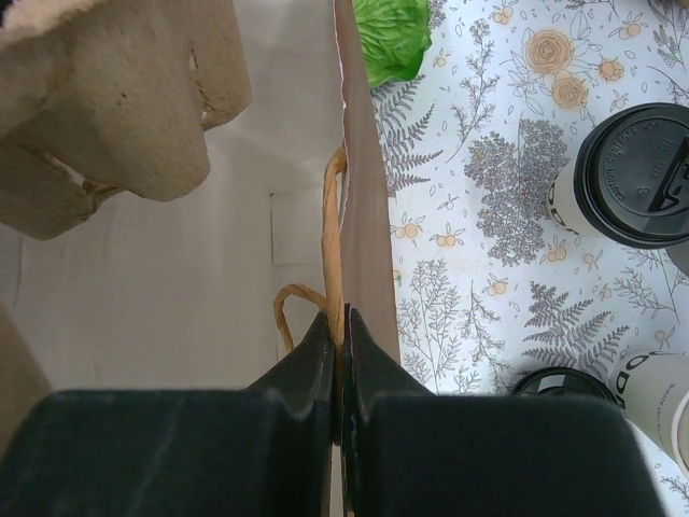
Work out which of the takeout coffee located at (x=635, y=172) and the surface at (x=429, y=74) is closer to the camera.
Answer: the takeout coffee located at (x=635, y=172)
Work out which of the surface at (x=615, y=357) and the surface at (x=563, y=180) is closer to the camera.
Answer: the surface at (x=563, y=180)
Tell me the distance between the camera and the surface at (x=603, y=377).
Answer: around 14.4 inches
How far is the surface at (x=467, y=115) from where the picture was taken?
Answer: around 15.0 inches
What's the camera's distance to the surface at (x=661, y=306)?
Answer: around 14.2 inches
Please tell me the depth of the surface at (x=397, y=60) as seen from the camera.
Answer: around 13.2 inches
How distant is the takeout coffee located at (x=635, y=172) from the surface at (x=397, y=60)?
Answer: around 7.5 inches
